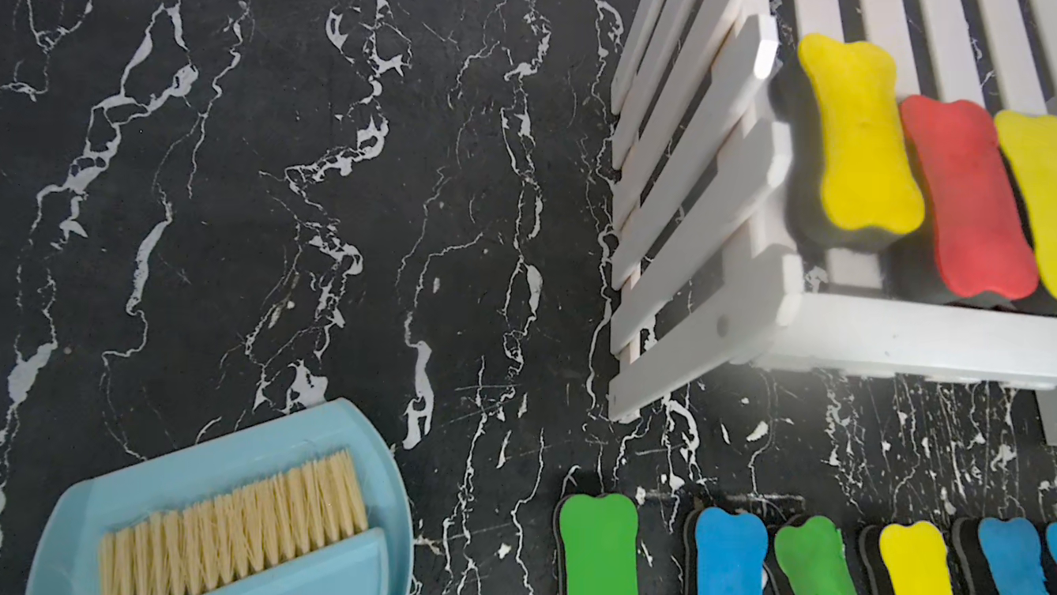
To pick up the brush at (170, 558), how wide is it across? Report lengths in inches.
Maybe 1.4 inches.
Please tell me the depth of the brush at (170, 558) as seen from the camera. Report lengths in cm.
22.8 centimeters, roughly.
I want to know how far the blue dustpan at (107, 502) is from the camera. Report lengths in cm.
23.3 centimeters or so.
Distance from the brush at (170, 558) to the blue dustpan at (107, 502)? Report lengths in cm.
It's about 3.8 centimeters.
